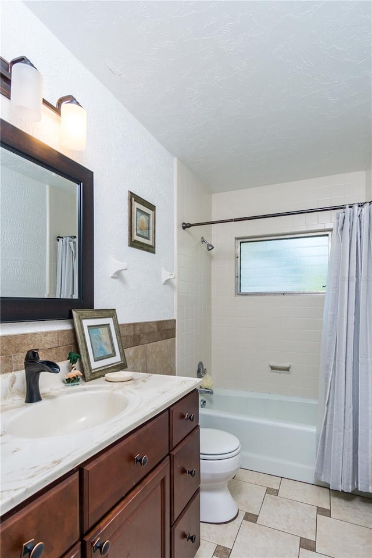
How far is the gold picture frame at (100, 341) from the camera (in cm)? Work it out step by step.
Edge pixels: (90, 309), (104, 376)
Actual span ≈ 32.6 cm
Span in pixels = √((104 − 90)² + (376 − 309)²) = 68 px
Focal length ≈ 310 px
Depth = focal length × actual span / span in pixels = 310 × 32.6 / 68 = 148.6 cm
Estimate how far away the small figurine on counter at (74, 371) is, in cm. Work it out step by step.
Edge pixels: (76, 353), (72, 385)
Actual span ≈ 13.6 cm
Span in pixels = √((76 − 72)² + (385 − 353)²) = 32 px
Depth = focal length × actual span / span in pixels = 310 × 13.6 / 32 = 131.8 cm
